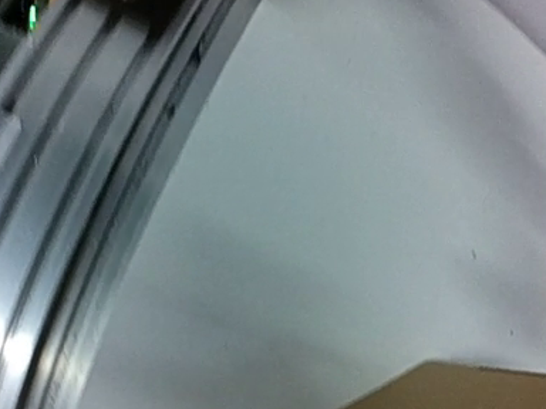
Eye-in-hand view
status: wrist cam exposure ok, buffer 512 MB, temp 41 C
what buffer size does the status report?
The buffer is 512 MB.
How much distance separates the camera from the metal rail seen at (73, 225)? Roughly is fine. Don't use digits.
Twenty-seven centimetres
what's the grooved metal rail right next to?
a white surface
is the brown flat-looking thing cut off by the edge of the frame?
Yes, it runs out of the frame at the bottom right.
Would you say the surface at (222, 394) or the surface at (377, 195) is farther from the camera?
The surface at (377, 195)
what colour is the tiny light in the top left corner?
The tiny light is green.
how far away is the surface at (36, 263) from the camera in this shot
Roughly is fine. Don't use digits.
Twenty-six centimetres
